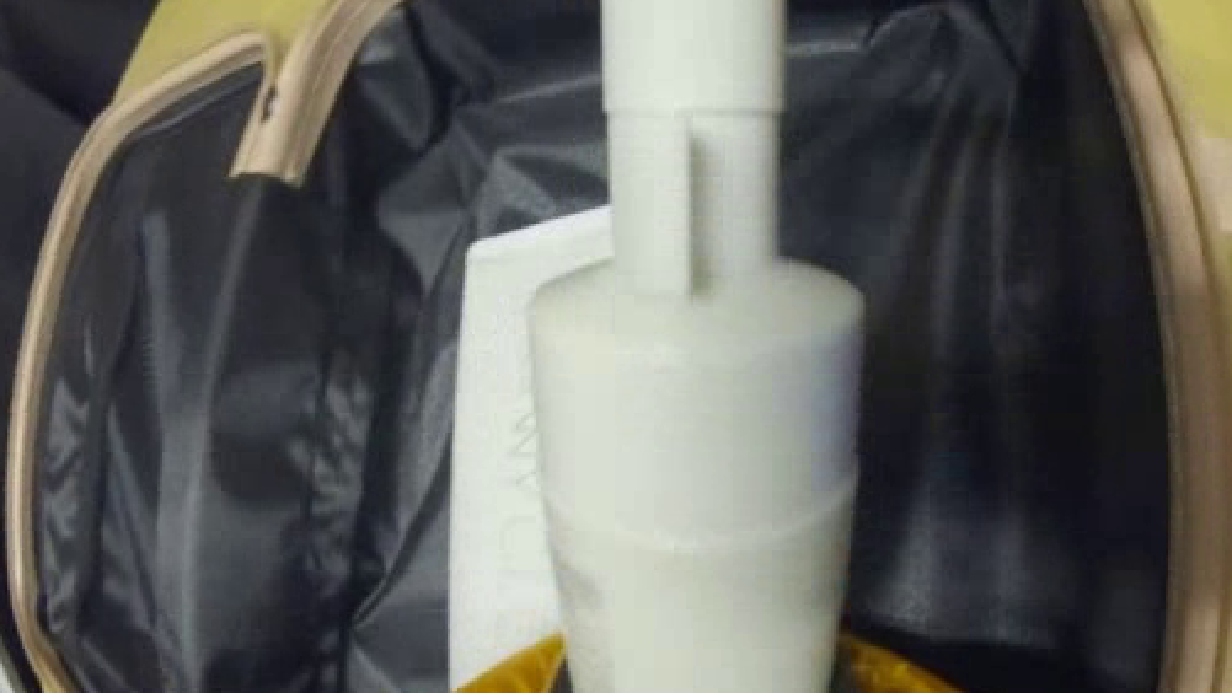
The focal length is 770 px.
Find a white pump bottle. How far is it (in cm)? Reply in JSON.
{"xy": [699, 332], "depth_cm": 7.9}
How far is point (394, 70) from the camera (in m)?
0.225
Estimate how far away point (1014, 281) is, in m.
0.170
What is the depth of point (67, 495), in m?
0.261
